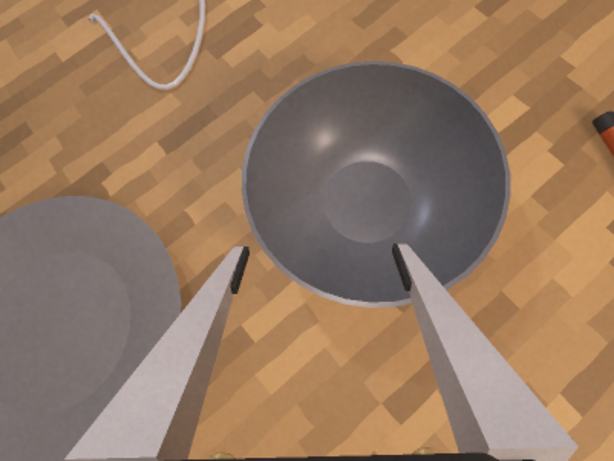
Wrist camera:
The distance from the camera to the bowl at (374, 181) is 0.262 m.
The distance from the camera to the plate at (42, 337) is 0.262 m.
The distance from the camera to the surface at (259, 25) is 0.325 m.
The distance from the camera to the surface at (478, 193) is 0.216 m.
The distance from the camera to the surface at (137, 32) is 0.340 m.
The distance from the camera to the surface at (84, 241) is 0.276 m.
